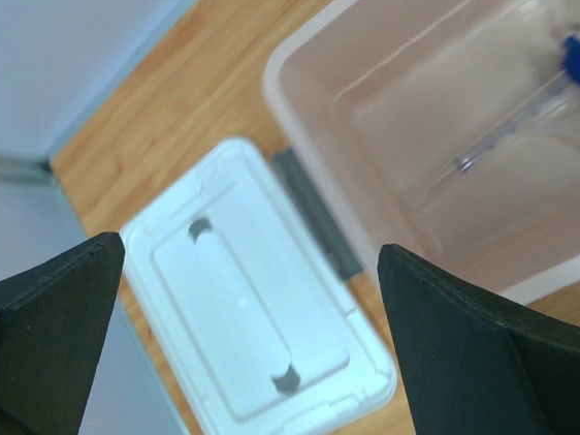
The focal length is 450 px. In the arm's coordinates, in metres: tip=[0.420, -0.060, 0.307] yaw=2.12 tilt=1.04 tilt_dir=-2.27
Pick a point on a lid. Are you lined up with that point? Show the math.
Lid: at (280, 360)
Going straight down, the gripper lands at: (359, 240)
Offset right in the image ≈ -0.118 m
Offset up in the image ≈ -0.126 m
Image right, in the arm's axes = (cos(yaw), sin(yaw)) = (cos(2.12), sin(2.12)) = (-0.522, 0.853)
Image up, in the arm's axes = (-sin(yaw), cos(yaw)) = (-0.853, -0.522)
Move = offset right · image right + offset up · image up = -0.118 · (-0.522, 0.853) + (-0.126) · (-0.853, -0.522) = (0.169, -0.035) m
New position = tip + move = (0.420, -0.060) + (0.169, -0.035) = (0.589, -0.095) m
Distance to move = √(0.169² + (-0.035)²) = 0.173 m
Lined up (within 0.02 m)? 0.173 ≥ 0.02, so no
